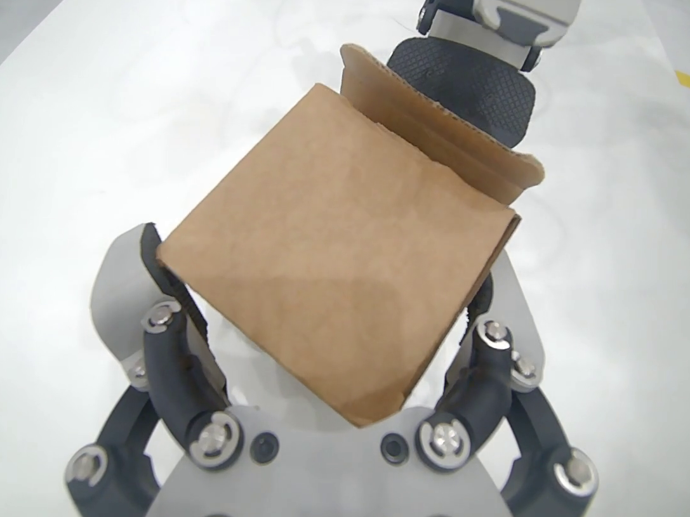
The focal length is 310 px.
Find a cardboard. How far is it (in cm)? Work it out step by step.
Pixel: (350, 236)
Edges: (262, 139), (462, 308)
Apparent size = sqrt((462 - 262)^2 + (308 - 139)^2) = 262 px
Physical size: about 8.6 cm
Distance from the camera = focal length * physical size / apparent size = 310 * 8.6 / 262 = 10.2 cm
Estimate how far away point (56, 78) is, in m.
0.208
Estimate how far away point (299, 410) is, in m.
0.144
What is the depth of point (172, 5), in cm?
24.9
